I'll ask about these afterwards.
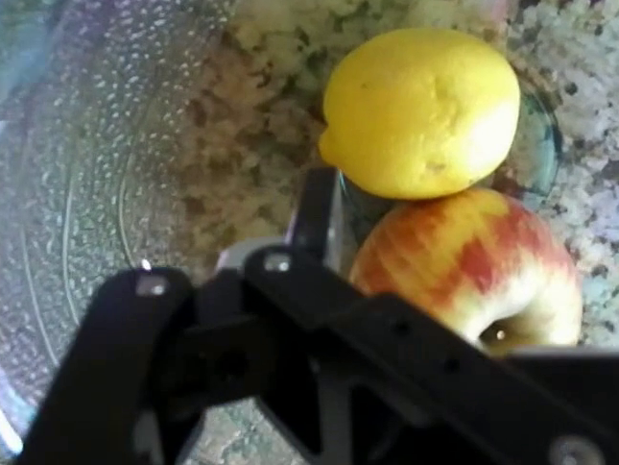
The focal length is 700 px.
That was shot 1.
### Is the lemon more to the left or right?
Right

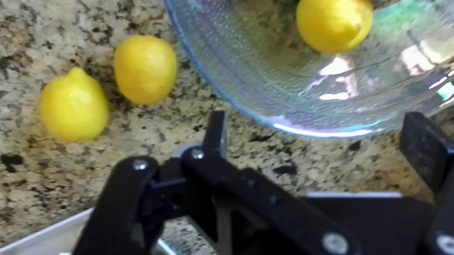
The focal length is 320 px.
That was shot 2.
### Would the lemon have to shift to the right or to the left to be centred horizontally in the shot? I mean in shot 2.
Right

